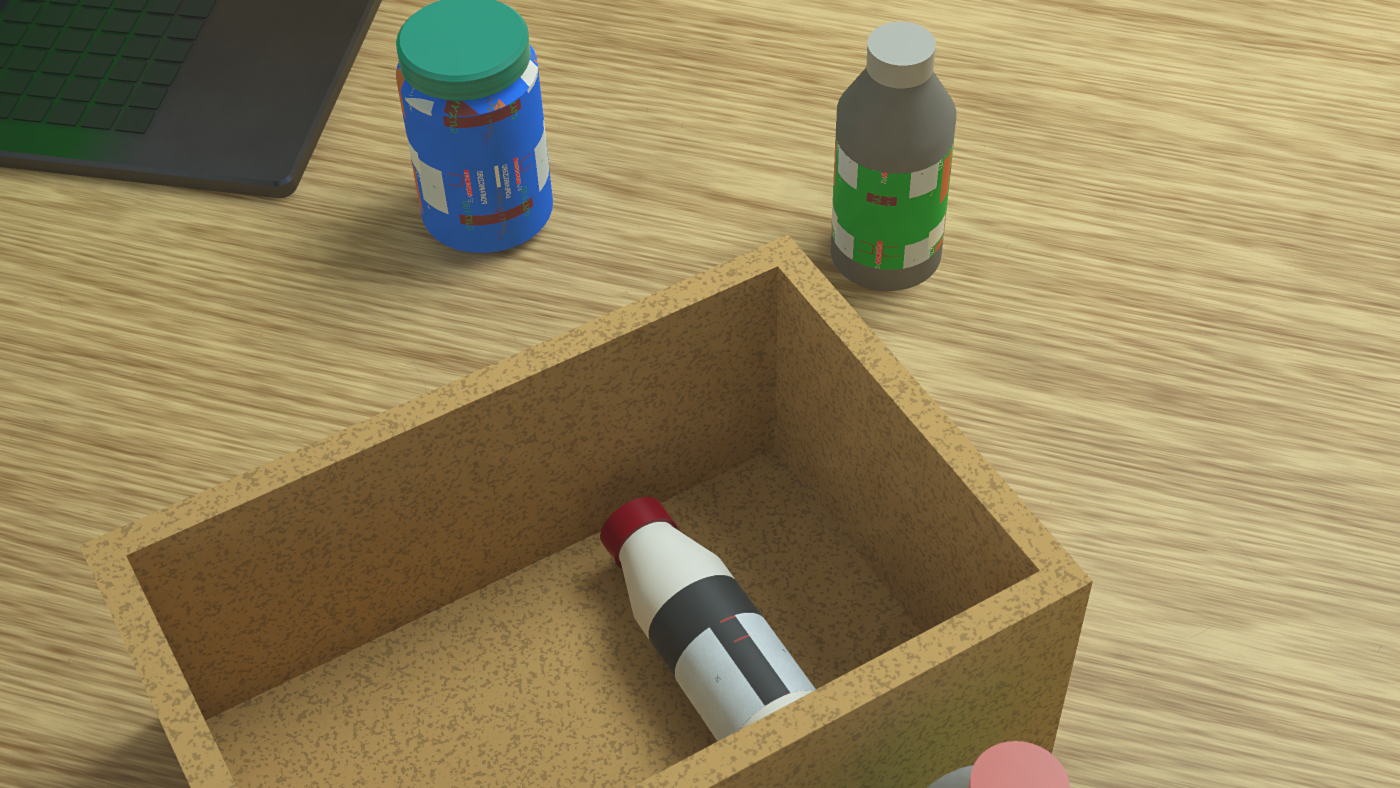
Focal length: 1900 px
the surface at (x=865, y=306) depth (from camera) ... 914 millimeters.
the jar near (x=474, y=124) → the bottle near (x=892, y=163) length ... 191 millimeters.
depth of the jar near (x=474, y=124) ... 871 millimeters.
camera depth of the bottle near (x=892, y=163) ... 856 millimeters.
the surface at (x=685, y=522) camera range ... 829 millimeters.
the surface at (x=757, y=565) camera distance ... 814 millimeters.
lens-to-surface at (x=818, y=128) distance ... 996 millimeters.
